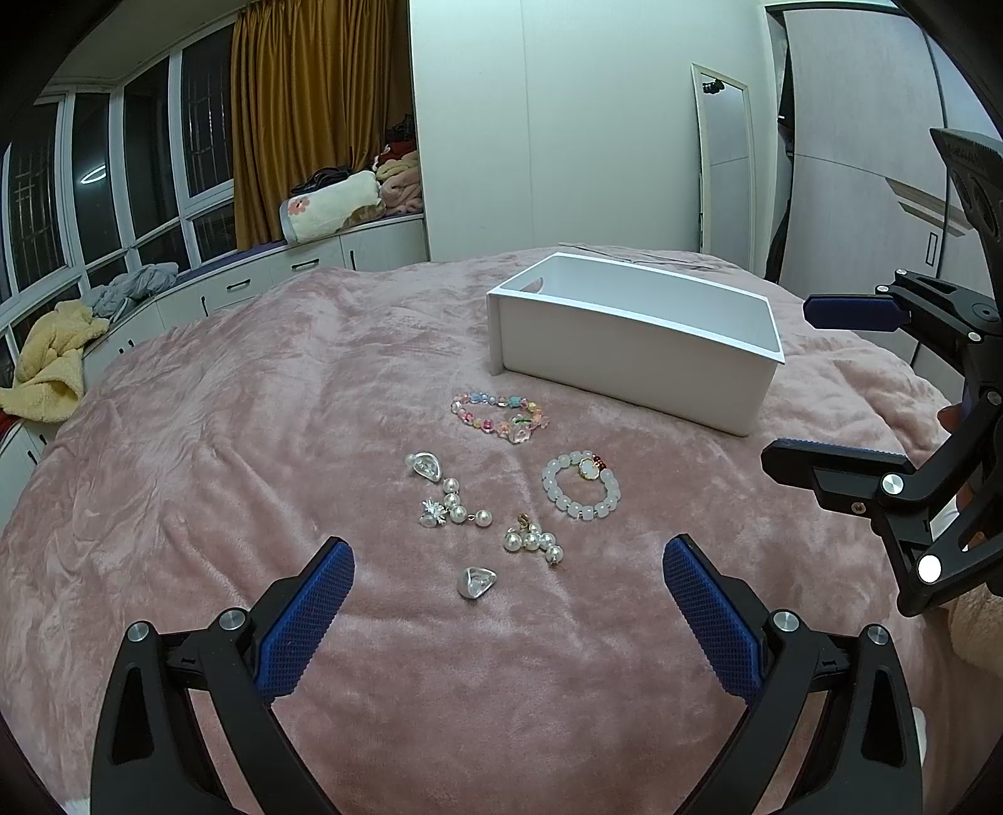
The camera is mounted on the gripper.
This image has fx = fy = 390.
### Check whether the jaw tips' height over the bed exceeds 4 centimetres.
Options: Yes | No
Yes

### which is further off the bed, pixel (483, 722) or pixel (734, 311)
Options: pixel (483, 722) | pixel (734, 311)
pixel (734, 311)

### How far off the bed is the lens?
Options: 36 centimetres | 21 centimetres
21 centimetres

